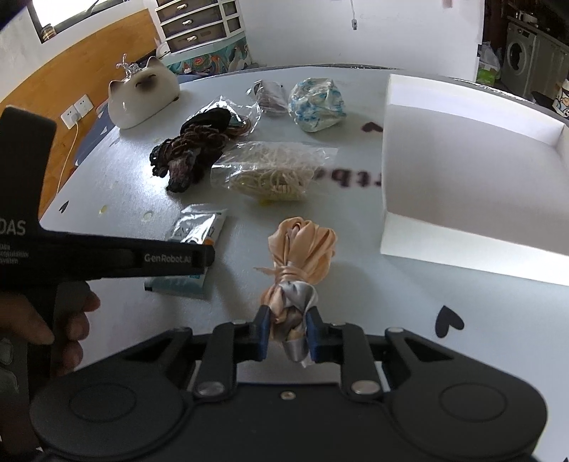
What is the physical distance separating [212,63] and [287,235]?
1.157 metres

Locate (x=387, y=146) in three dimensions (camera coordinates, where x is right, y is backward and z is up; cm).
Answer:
(11.4, -28.1, 11.7)

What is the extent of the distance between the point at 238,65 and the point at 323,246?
1296 mm

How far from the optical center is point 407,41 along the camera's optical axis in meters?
0.864

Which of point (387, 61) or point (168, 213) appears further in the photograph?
point (387, 61)

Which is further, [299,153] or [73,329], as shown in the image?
[299,153]

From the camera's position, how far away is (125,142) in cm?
43.7

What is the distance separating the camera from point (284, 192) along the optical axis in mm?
239

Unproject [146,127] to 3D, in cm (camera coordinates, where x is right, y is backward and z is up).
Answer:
(-29.9, -45.0, 24.8)

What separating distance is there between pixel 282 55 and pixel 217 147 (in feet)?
3.976

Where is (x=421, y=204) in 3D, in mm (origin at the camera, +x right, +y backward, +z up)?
(124, -226, 40)

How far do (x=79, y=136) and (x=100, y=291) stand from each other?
1.081 meters

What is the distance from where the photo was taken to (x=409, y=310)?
0.181 meters

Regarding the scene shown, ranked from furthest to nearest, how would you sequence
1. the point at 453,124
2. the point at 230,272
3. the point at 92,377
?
the point at 453,124 > the point at 230,272 > the point at 92,377

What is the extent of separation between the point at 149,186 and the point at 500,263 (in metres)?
0.408

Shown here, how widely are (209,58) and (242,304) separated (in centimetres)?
116.2

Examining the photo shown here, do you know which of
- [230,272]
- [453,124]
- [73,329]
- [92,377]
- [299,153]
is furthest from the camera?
[453,124]

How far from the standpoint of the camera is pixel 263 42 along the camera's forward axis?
1069mm

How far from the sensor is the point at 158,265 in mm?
129

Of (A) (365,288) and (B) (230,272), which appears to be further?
(B) (230,272)

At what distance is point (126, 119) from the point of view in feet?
1.478

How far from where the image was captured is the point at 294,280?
0.154 metres

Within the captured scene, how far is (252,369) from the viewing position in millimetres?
179
